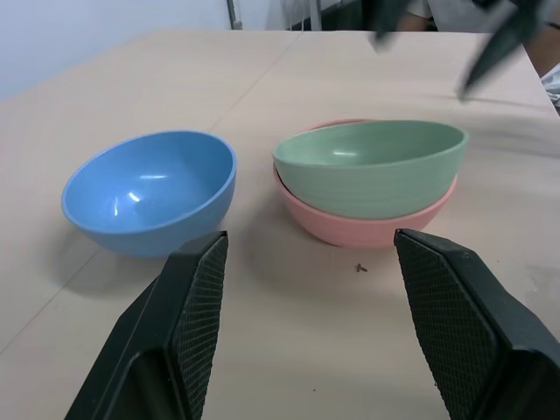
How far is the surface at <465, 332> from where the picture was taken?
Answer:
About 2.6 inches.
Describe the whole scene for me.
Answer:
Three bowls are on a pale tabletop, with a blue one on the left and a green one sitting inside a pink one on the right. The two dark jaws of a gripper reach in from the bottom of the view. A blurry dark shape hangs over the table at the top right.
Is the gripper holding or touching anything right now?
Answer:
No, its jaws are open and nothing is between them.
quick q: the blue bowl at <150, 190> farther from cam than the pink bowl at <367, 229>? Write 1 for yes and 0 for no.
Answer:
1
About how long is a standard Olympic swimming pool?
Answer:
50 metres
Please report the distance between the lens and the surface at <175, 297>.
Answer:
About 2.6 inches.
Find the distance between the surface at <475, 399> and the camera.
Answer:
About 2.5 inches.
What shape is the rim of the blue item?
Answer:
Round, seen as an oval
